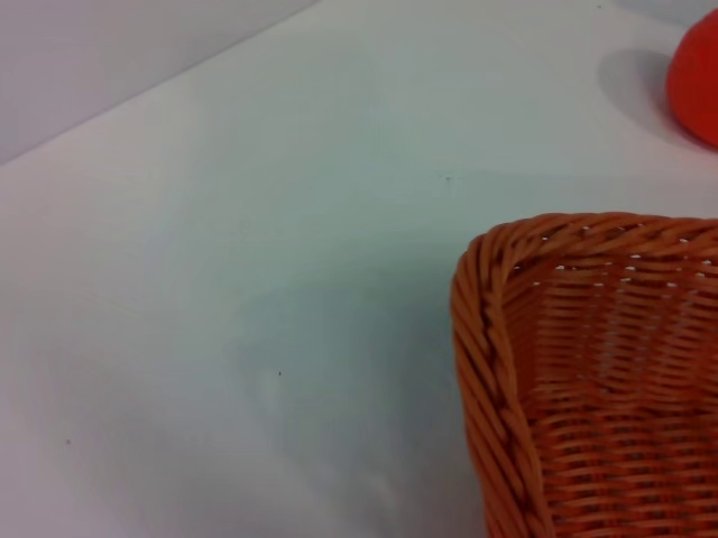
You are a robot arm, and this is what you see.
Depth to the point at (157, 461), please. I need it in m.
About 0.252 meters.

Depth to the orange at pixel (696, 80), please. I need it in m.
About 0.364 meters.

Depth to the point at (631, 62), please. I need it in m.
About 0.428 meters.

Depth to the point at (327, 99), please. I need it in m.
About 0.381 meters.

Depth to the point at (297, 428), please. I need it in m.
About 0.264 meters.

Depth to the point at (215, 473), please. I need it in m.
About 0.251 meters.

